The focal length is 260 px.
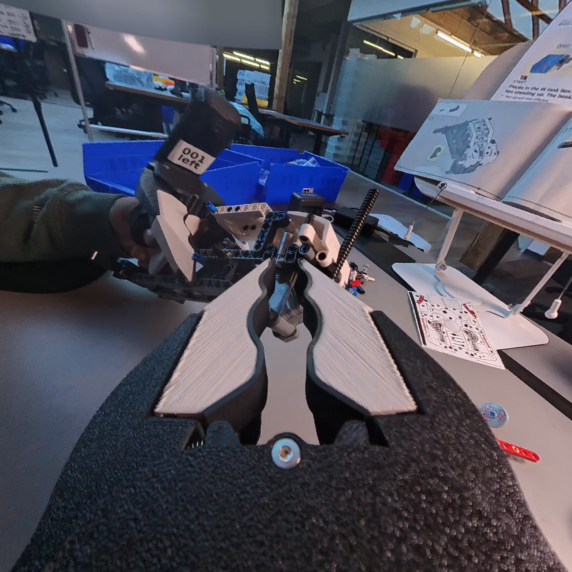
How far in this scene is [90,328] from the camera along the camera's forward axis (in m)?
0.27

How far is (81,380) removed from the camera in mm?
221

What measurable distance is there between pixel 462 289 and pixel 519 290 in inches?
94.27

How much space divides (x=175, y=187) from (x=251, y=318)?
0.20 metres

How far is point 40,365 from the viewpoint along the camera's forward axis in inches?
8.88

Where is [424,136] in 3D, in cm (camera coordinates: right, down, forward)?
(24.1, -26.1, 44.8)

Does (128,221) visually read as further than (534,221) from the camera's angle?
No

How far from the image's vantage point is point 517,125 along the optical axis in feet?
1.13

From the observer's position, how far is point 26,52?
3.83 metres

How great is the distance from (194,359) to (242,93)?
5831mm

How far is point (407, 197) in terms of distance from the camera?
4411 millimetres

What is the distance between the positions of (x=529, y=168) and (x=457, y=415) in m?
0.42

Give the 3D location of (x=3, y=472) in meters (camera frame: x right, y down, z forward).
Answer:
(-0.180, 0.118, 0.165)

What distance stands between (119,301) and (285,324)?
0.808 ft

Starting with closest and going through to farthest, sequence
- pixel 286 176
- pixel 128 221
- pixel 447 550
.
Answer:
pixel 447 550
pixel 128 221
pixel 286 176

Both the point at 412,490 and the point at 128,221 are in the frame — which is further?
the point at 128,221

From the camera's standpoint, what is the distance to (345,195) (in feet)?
12.10

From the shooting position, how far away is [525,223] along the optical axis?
321mm

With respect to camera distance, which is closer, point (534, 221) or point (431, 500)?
point (431, 500)

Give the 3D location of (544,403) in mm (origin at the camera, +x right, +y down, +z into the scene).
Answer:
(295, 134, 291)

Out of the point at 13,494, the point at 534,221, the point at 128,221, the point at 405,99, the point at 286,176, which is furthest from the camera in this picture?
the point at 405,99

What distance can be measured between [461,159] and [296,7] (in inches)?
240.04

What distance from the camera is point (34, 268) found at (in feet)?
0.96
